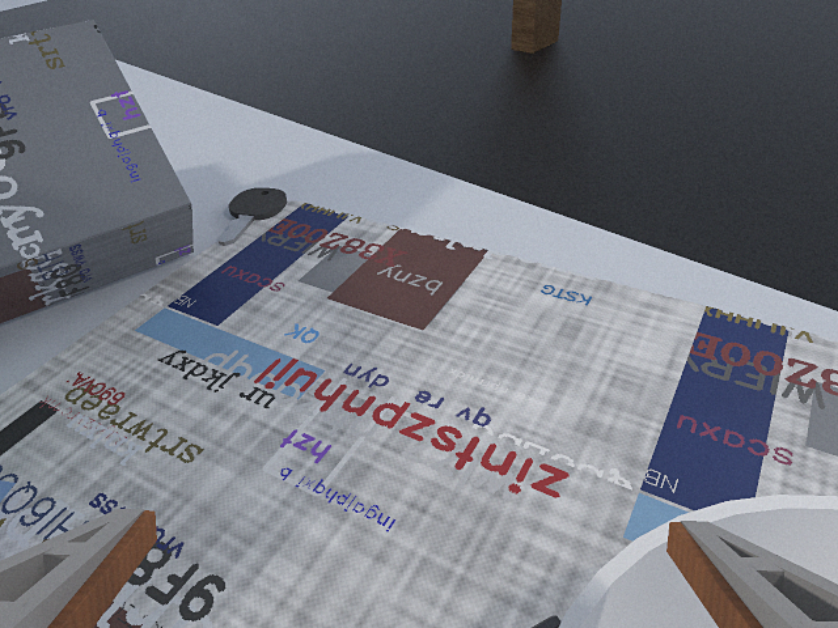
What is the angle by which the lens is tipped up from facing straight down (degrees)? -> 51
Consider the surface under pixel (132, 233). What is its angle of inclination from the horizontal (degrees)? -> 55
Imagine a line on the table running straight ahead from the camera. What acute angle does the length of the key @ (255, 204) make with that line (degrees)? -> 17
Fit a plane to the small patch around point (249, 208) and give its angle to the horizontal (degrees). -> 1
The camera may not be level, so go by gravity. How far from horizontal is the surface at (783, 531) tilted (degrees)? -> 75
